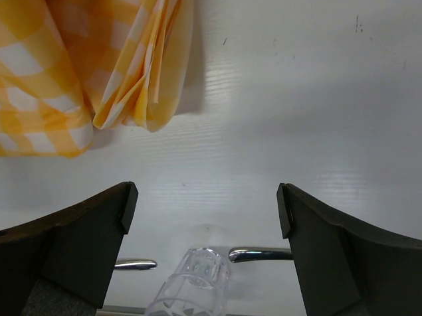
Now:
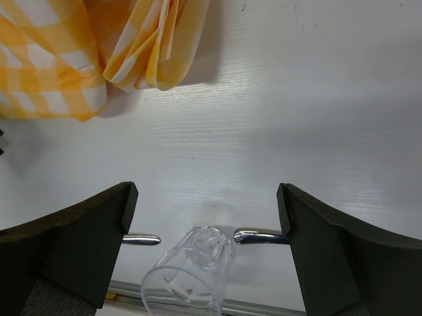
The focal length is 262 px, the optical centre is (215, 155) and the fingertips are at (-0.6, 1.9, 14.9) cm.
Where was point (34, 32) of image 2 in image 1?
[16, 80]
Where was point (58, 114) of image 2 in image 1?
[43, 153]
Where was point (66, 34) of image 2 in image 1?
[50, 81]
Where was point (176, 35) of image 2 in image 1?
[162, 76]
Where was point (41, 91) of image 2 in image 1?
[24, 132]
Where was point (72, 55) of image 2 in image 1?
[56, 99]
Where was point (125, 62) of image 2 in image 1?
[114, 109]
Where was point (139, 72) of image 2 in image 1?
[127, 111]
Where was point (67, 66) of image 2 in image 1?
[51, 108]
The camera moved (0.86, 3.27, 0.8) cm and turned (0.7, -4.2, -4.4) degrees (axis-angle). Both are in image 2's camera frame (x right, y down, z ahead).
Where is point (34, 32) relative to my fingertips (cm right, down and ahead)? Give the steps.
Same point in image 1: (16, 80)
Lens distortion: small
Without the rotation = (16, 80) rotated by (-0.7, 4.2, 4.4) degrees = (51, 74)
Disparity in y = 74 − 32 = 42 px
Pixels from centre = 74 − 155 = -81 px
Depth = (focal length × move down − pixels from centre × move ahead) ÷ disparity = (262 × 3.27 − (-81) × 0.8) ÷ 42 = (856.74 − (-64.8)) ÷ 42 = 921.54 ÷ 42 = 21.9 cm
Right of the camera ≈ -15.3 cm
Down from the camera ≈ -10.5 cm
From the fingertips = (right, down, depth) − fingertips = (-15.3, -10.5, 21.9) − (-0.6, 1.9, 14.9) = (-14.7, -12.4, 7.0) cm
Between the fingers? no
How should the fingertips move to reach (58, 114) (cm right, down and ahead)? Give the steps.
Same point in image 1: (43, 153)
Lens distortion: small
Without the rotation = (43, 153) rotated by (-0.7, 4.2, 4.4) degrees = (70, 144)
Disparity in y = 144 − 114 = 30 px
Pixels from centre = 144 − 155 = -11 px
Depth = (focal length × move down − pixels from centre × move ahead) ÷ disparity = (262 × 3.27 − (-11) × 0.8) ÷ 30 = (856.74 − (-8.8)) ÷ 30 = 865.54 ÷ 30 = 28.9 cm
Right of the camera ≈ -17.6 cm
Down from the camera ≈ -4.6 cm
From the fingertips = (right, down, depth) − fingertips = (-17.6, -4.6, 28.9) − (-0.6, 1.9, 14.9) = (-17.0, -6.5, 14.0) cm
Between the fingers? no
